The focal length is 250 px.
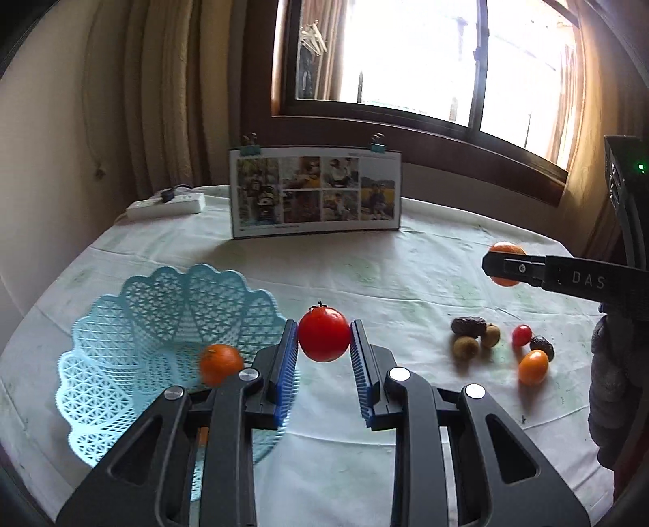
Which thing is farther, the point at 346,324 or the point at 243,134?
the point at 243,134

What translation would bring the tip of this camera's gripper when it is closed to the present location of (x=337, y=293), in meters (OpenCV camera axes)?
(0.019, -0.003, 0.166)

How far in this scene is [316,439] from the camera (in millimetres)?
159

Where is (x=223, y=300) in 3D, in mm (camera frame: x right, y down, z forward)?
(-95, 33, 228)

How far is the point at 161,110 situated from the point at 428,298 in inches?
34.00

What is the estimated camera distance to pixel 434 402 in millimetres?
61

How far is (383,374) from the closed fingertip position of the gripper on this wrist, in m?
0.055

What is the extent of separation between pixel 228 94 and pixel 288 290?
71.0 centimetres

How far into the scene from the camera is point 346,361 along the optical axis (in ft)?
0.725

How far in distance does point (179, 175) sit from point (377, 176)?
0.614m

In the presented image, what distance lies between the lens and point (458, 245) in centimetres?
41.3

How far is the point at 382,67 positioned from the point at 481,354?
98.8 cm

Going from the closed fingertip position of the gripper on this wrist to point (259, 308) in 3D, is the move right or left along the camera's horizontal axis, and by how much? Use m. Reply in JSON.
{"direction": "left", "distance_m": 0.054}

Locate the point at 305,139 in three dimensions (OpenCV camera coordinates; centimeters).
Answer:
(-5.4, -41.0, 73.7)

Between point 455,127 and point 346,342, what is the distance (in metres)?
0.947

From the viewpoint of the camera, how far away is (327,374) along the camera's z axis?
209 millimetres

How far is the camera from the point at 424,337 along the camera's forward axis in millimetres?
246

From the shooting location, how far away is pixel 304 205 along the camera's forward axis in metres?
0.391

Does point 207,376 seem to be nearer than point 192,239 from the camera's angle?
Yes

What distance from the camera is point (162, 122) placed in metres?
0.571

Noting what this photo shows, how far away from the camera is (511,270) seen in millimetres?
134

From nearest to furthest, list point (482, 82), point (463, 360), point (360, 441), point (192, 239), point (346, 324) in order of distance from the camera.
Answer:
point (346, 324) < point (360, 441) < point (463, 360) < point (192, 239) < point (482, 82)

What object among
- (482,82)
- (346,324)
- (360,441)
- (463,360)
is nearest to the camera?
(346,324)

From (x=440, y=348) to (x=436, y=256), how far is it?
18.7cm

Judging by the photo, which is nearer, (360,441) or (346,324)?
(346,324)

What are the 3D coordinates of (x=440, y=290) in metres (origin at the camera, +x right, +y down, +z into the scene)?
(0.161, 0.033, 0.312)

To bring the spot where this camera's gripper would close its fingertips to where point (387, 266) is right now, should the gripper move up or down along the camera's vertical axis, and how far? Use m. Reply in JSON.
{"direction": "up", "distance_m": 0.034}
